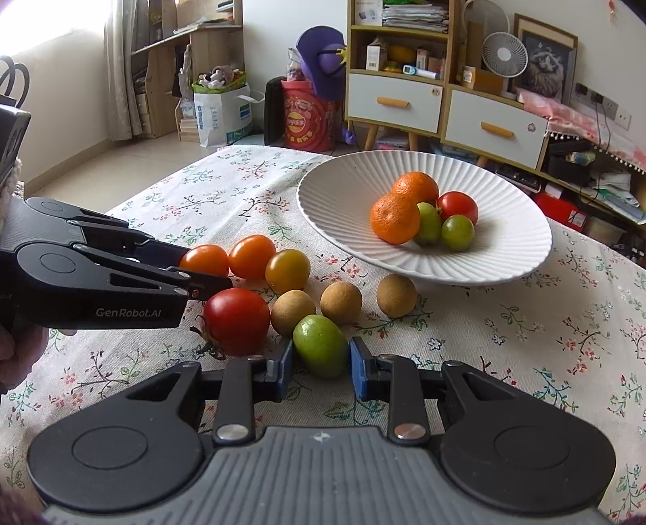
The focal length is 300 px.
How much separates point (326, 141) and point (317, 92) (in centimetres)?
24.6

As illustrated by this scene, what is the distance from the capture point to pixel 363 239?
203 millimetres

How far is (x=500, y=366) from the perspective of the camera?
0.498 ft

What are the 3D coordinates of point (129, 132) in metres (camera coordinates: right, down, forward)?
(-1.341, -0.998, 1.625)

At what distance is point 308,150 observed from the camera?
128.4cm

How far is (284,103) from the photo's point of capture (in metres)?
1.20

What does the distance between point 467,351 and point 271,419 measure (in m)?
0.12

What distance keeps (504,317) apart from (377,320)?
0.307 feet

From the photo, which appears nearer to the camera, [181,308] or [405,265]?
[181,308]

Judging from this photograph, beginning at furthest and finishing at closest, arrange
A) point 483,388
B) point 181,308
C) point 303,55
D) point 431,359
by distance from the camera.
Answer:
point 303,55 → point 431,359 → point 181,308 → point 483,388

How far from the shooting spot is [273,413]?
0.450ft

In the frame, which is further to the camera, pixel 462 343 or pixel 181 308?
pixel 462 343

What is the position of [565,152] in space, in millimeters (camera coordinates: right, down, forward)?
(826, -414, 696)

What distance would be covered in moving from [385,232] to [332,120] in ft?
4.02

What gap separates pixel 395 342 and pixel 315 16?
4.965 ft

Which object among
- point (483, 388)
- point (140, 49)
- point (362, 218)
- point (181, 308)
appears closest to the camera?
point (483, 388)

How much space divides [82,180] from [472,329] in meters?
1.98

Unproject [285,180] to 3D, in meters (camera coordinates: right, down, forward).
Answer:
(-0.038, -0.104, 0.321)

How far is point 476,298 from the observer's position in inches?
7.62

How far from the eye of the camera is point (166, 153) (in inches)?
56.80

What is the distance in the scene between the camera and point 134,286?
115 mm

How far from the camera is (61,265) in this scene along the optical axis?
0.290ft

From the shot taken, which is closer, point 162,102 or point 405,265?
point 405,265
